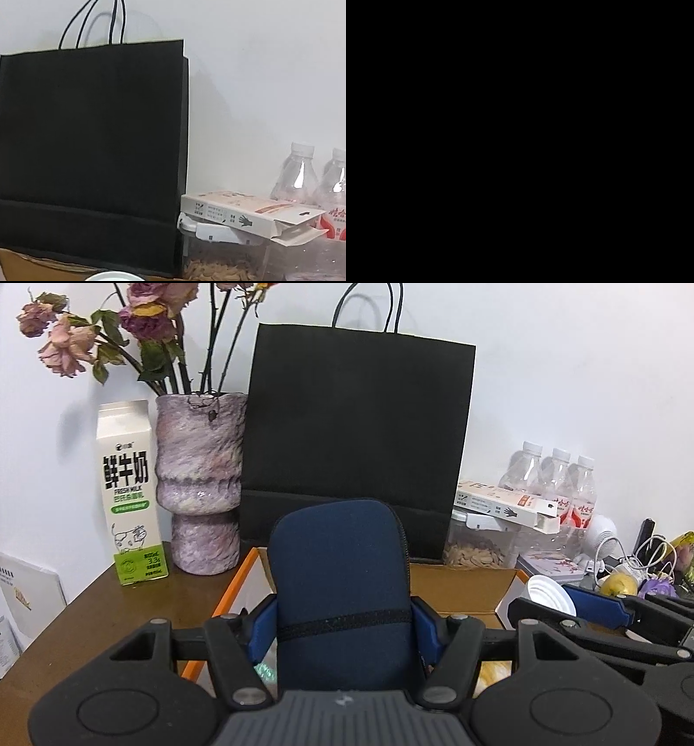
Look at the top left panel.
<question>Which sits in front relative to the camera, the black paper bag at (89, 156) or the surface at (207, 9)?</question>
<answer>the black paper bag at (89, 156)</answer>
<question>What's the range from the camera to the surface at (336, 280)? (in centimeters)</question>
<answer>36.8 centimeters</answer>
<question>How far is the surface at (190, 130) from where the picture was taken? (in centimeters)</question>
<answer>47.3 centimeters</answer>
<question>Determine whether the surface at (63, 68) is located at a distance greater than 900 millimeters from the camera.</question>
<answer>no</answer>
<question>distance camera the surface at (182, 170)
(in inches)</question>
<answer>14.8 inches</answer>
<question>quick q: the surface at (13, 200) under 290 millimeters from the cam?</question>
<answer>no</answer>
